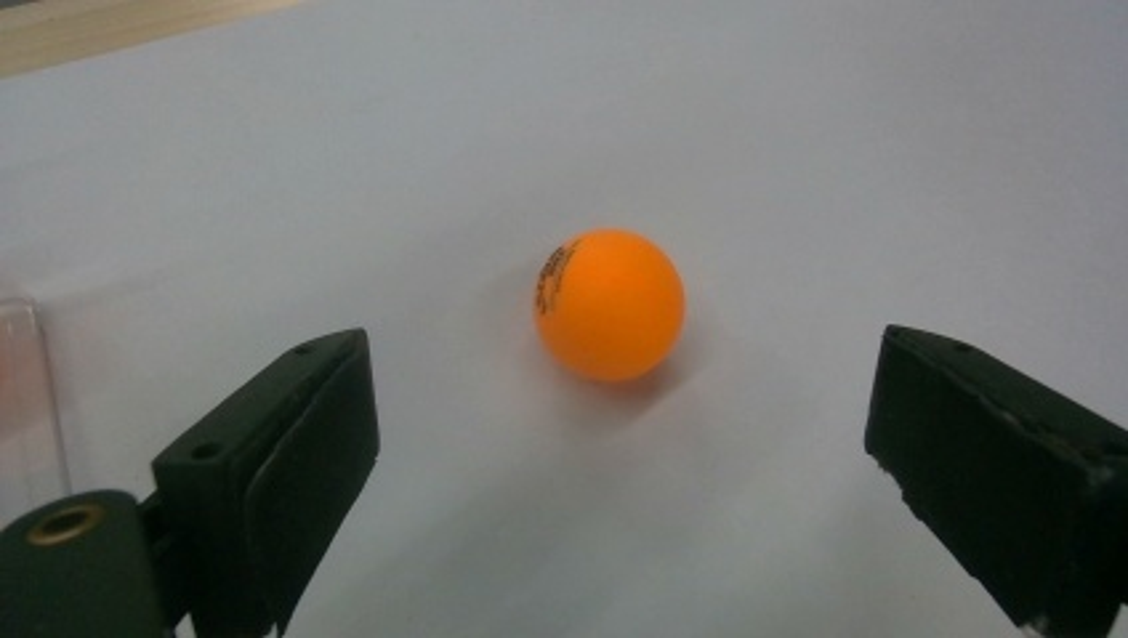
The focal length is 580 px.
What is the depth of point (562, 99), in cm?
23.2
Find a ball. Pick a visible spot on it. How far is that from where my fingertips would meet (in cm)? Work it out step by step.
Where the fingertips would meet: at (613, 357), depth ≈ 11.4 cm
Ball: at (610, 307), depth ≈ 13.8 cm
Forward = object depth - fingertip depth = 13.8 - 11.4 = 2.4 cm
Right of the fingertips ≈ 0.1 cm
Down from the fingertips ≈ -1.0 cm
Distance = √(forward² + right² + down²) = √(2.4² + 0.1² + (-1.0)²) = 2.6 cm
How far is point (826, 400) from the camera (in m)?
0.166
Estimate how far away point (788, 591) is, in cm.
13.7
